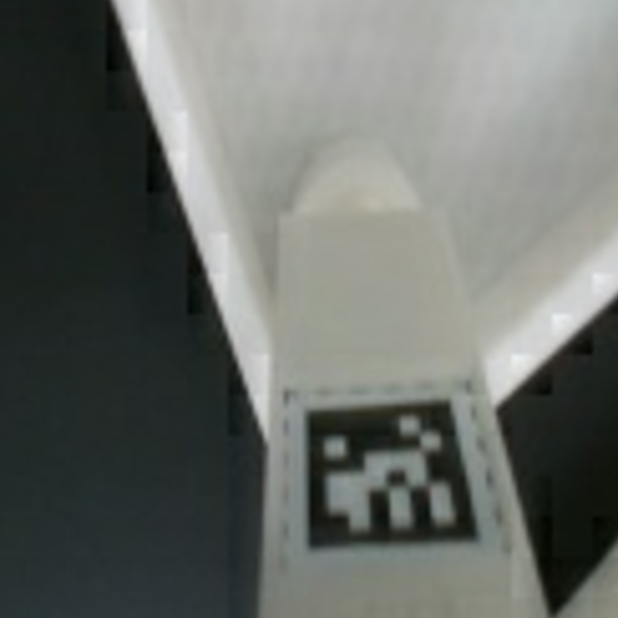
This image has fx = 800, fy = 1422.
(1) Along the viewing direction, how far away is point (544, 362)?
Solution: approx. 191 mm
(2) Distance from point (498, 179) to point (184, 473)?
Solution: approx. 85 mm
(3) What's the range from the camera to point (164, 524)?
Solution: approx. 197 mm
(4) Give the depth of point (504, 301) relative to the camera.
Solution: approx. 184 mm
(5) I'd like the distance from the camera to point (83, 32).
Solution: approx. 183 mm
